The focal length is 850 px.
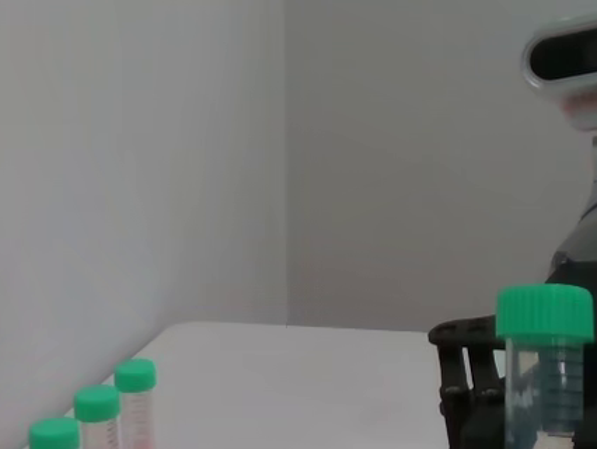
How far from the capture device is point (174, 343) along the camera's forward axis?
2.741 feet

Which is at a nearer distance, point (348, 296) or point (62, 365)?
point (62, 365)

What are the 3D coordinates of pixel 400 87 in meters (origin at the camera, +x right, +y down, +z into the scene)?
(0.141, -0.190, 1.182)

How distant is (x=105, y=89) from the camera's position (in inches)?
29.06

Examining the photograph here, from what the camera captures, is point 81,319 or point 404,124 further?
point 404,124

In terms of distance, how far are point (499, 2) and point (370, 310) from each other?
0.467m

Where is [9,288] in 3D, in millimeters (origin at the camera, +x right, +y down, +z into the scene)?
(-206, 46, 620)

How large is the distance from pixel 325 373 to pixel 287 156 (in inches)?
21.05

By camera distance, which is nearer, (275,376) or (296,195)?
(275,376)

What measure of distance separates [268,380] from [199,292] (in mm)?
230

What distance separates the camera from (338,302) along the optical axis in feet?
4.130

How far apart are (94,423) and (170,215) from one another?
421 millimetres

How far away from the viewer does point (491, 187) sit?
117.2 cm

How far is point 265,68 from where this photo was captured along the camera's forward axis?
3.732ft

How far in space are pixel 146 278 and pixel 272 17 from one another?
0.483m

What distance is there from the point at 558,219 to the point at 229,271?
0.457 meters

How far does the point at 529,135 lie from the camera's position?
3.766 feet

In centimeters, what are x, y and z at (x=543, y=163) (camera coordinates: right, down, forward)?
(33.1, -8.3, 114.8)

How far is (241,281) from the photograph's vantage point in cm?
107.8

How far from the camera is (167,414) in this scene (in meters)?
0.678

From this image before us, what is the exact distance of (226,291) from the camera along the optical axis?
1030 millimetres
